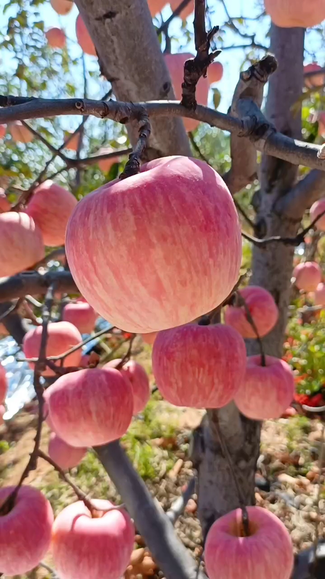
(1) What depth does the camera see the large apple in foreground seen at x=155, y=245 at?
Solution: I'd say 10.7 in.
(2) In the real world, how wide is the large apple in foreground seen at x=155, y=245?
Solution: Around 3.5 in, I'd say.
